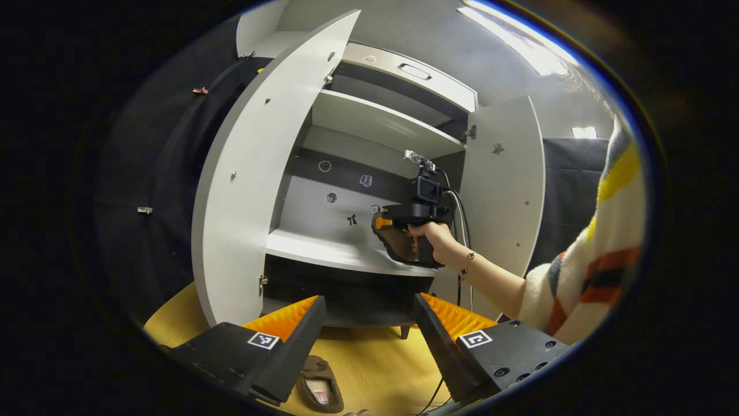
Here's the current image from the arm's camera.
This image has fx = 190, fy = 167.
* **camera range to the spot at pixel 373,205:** 69 centimetres
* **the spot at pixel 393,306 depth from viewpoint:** 55 centimetres
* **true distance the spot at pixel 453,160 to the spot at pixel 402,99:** 31 centimetres
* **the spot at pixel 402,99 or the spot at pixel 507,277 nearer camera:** The spot at pixel 507,277
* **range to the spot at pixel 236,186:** 16 centimetres
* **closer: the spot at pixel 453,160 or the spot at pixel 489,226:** The spot at pixel 489,226
